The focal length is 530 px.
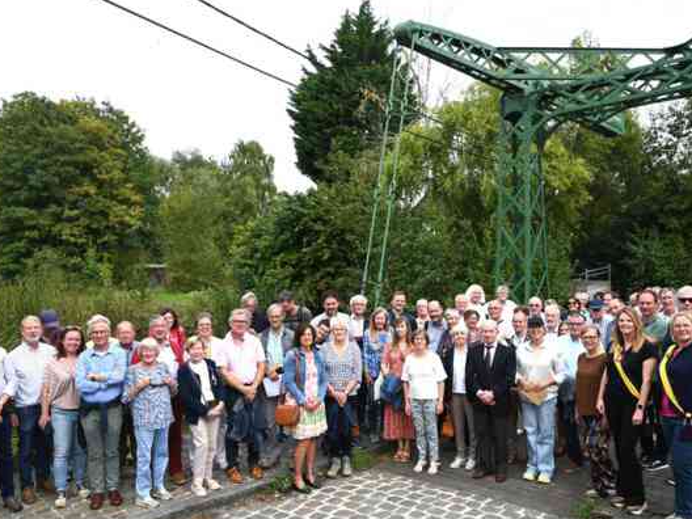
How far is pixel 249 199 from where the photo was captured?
45.5 m

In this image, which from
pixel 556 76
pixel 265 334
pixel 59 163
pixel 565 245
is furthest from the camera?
pixel 59 163

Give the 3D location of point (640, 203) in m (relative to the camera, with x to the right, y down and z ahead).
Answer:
(16.52, -3.13, 29.40)

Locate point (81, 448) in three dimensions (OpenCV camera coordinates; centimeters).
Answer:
(-278, 199, 562)

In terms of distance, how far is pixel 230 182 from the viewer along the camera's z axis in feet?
157

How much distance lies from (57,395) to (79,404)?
0.23 meters

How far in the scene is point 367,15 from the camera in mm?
29915

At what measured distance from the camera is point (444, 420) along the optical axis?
6.85m

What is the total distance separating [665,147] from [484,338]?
1110 inches

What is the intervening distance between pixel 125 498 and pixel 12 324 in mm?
4285

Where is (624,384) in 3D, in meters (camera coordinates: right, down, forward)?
(2.66, 1.20, 4.99)

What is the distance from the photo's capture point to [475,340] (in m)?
6.34

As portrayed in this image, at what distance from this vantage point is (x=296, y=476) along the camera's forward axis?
5.79 m

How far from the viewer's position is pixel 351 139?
88.5 ft

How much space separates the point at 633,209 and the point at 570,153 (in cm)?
998

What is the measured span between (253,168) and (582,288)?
3690 centimetres

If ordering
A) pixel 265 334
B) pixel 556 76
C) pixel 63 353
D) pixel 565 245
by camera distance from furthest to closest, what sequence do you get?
pixel 565 245 → pixel 556 76 → pixel 265 334 → pixel 63 353

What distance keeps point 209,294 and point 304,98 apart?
65.2 ft

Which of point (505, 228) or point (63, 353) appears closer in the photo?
point (63, 353)

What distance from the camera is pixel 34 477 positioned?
19.7ft

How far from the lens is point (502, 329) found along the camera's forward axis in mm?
7202

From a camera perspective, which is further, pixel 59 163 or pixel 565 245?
pixel 59 163

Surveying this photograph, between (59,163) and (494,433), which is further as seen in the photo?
(59,163)
